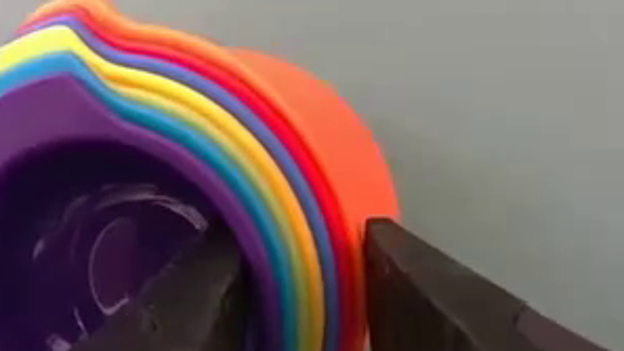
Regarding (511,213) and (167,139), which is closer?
(167,139)

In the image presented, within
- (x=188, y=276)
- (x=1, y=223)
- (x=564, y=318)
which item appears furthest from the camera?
(x=564, y=318)

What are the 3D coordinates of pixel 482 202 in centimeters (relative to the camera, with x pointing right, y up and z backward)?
(4.0, -0.6, -16.9)

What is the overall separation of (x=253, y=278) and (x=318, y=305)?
0.010 m

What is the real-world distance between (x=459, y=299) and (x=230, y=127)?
0.123ft

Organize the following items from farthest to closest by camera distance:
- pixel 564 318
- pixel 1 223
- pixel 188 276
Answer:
pixel 564 318 → pixel 1 223 → pixel 188 276

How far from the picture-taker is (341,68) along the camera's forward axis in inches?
6.86

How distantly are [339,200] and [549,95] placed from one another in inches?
3.47

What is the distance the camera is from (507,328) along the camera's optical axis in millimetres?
72

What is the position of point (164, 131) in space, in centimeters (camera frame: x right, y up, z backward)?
(-2.1, 0.6, -9.3)

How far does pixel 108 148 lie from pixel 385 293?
46 mm

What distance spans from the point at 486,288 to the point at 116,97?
0.055m

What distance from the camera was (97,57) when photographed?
3.80 inches

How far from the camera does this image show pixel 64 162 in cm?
10.4

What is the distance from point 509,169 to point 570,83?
0.082 ft

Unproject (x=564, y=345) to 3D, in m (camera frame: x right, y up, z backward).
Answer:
(0.024, -0.016, -0.069)

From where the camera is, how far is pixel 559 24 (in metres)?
0.168

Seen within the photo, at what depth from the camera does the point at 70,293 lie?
0.111 metres

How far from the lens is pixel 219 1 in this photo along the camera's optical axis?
17.8 centimetres

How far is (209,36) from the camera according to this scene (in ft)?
0.584

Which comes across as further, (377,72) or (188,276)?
(377,72)

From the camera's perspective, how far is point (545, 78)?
16.8 cm

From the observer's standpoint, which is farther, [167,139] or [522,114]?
[522,114]
